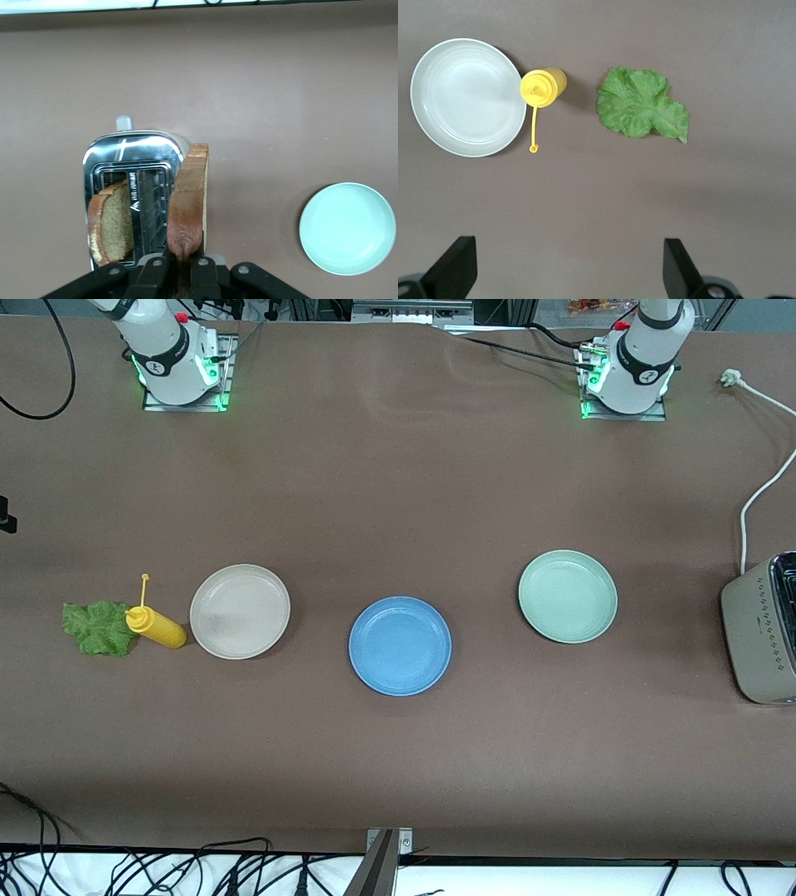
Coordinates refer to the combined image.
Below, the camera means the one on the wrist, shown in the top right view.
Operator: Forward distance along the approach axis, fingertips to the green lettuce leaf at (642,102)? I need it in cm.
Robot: 37.0 cm.
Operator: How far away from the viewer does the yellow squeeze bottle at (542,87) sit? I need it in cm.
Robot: 38.8 cm.
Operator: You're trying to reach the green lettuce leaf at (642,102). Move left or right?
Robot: Right.
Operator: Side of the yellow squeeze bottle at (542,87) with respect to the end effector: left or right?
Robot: Left.
